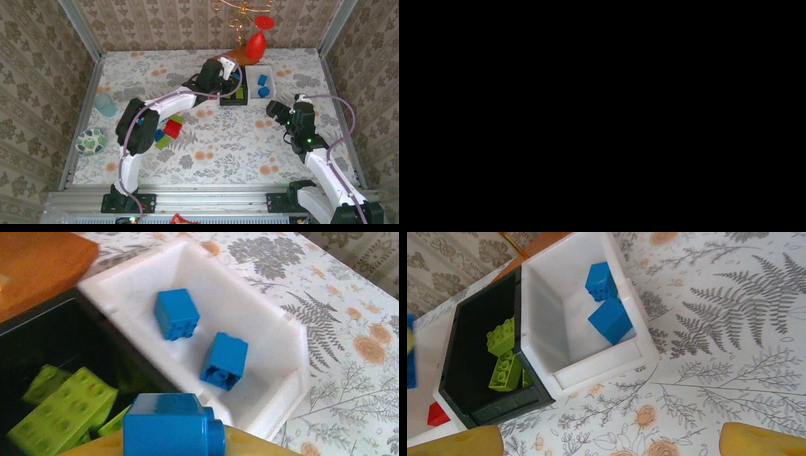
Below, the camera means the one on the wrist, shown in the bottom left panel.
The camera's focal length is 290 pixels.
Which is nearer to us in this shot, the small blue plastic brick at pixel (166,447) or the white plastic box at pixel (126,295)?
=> the small blue plastic brick
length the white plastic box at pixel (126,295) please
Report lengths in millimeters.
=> 193 mm
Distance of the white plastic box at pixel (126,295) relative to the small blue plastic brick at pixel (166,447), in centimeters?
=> 20.1 cm
